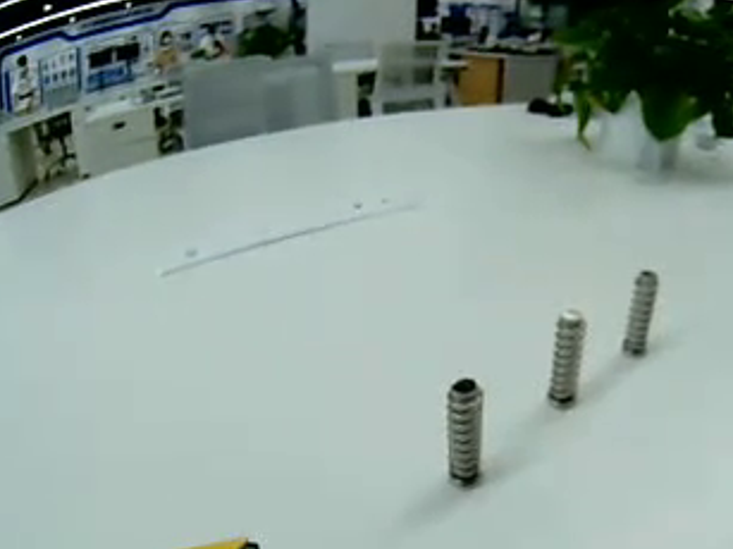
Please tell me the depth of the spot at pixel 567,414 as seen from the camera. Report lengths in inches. 10.2 in
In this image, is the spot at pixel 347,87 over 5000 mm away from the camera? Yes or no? no
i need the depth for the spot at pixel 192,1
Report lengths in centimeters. 578.6 cm
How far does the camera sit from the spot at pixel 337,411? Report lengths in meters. 0.287 m
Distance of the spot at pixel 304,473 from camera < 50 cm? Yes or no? yes
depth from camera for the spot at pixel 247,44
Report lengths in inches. 120.9 in
